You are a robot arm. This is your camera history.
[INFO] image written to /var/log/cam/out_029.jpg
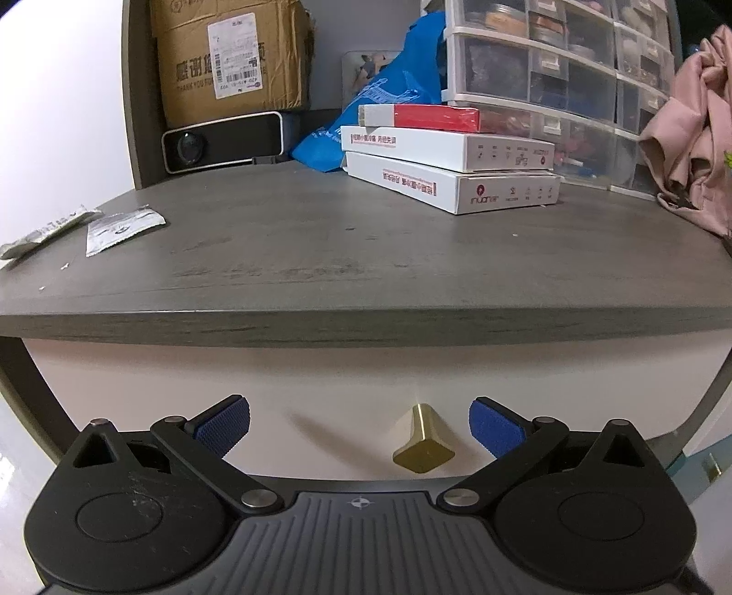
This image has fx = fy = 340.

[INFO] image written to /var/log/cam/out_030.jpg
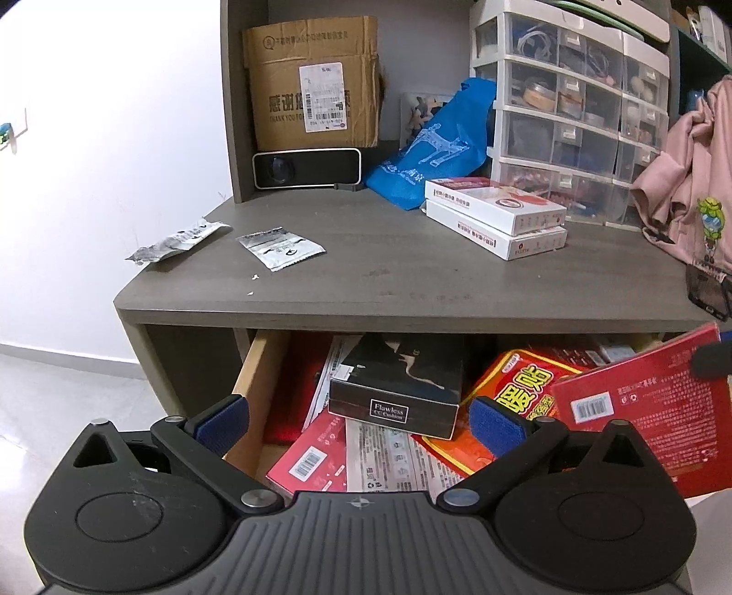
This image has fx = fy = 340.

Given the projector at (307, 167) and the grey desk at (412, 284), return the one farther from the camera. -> projector
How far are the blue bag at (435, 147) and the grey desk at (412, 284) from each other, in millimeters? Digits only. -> 399
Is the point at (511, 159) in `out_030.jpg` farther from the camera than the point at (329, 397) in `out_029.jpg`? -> yes
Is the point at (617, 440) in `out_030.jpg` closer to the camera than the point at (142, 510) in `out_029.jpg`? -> no
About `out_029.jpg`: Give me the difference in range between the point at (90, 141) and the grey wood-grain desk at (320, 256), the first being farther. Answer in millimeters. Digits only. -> 403
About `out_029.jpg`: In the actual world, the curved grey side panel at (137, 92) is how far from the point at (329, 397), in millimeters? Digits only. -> 513
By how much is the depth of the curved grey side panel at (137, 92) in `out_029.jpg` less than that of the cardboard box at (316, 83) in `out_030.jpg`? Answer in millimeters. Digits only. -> 149
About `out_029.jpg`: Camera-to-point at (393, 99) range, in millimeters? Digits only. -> 427
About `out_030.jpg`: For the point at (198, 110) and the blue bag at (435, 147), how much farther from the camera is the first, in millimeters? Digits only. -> 95
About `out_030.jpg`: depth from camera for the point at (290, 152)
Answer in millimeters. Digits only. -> 575
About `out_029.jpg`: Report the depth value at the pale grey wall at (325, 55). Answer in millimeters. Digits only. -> 487
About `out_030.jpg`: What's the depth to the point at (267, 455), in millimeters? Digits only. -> 280
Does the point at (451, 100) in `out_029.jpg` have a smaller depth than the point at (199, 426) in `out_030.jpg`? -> no
